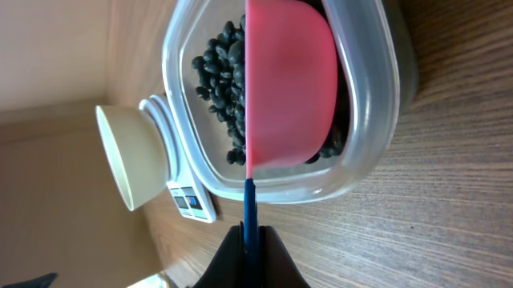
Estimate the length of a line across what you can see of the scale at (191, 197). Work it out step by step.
True size ~ 20.9 cm
Opposite edges: (147, 99), (201, 221)
Size in the image = sqrt((201 - 147)**2 + (221 - 99)**2) = 133 px
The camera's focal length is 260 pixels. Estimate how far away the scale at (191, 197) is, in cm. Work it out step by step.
Distance = focal length * true size / size in the image = 260 * 20.9 / 133 = 40.9 cm
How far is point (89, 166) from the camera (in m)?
1.016
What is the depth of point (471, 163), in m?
0.118
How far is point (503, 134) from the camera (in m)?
0.106
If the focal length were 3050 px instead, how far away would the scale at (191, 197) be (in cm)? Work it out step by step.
Distance = focal length * true size / size in the image = 3050 * 20.9 / 133 = 479.3 cm
